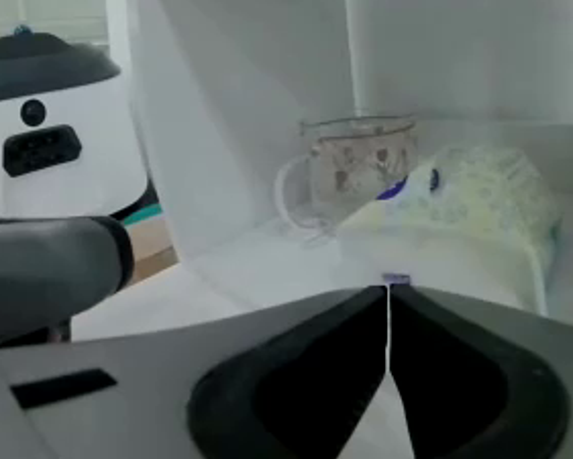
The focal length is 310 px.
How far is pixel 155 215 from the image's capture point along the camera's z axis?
657 millimetres

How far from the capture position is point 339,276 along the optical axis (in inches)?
8.03

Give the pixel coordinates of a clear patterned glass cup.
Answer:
(355, 164)

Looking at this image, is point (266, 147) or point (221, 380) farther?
point (266, 147)

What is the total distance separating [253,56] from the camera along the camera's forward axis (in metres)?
0.233

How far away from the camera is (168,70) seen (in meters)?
0.198

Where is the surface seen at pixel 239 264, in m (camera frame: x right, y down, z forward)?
(-0.035, 0.026, 0.246)

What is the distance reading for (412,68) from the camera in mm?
276

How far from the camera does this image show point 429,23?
0.239 m

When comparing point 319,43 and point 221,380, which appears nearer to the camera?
point 221,380

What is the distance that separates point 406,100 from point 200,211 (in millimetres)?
238

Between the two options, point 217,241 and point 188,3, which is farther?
point 217,241

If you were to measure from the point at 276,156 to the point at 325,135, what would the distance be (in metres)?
0.088

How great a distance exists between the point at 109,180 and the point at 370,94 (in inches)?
25.22

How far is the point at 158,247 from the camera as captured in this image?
0.530 meters

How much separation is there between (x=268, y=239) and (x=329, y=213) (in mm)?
62

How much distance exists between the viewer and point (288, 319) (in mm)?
93

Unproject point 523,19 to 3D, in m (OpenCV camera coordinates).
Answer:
(0.199, -0.176, 0.170)
